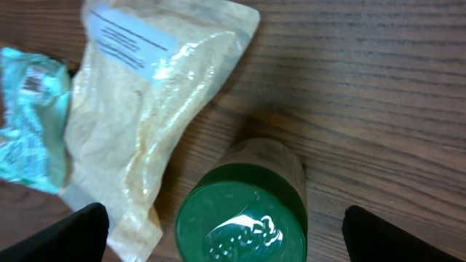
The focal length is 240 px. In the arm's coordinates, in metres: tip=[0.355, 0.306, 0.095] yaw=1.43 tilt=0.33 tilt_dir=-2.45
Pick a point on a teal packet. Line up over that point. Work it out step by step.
Teal packet: pixel (34, 84)
Going straight down, the gripper lands at: (236, 203)
Error right in the image ≈ -0.192 m
Error up in the image ≈ 0.050 m
Image right, in the arm's axes = (cos(yaw), sin(yaw)) = (cos(1.43), sin(1.43)) = (0.140, 0.990)
Image up, in the arm's axes = (-sin(yaw), cos(yaw)) = (-0.990, 0.140)
Move = error right × image right + error up × image up = -0.192 × (0.140, 0.990) + 0.050 × (-0.990, 0.140) = (-0.076, -0.183) m
Goal = tip + move = (0.355, 0.306) + (-0.076, -0.183) = (0.279, 0.123) m
Distance to move = √((-0.076)² + (-0.183)²) = 0.198 m
Lined up before moving (within 0.02 m)? 0.198 ≥ 0.02, so no
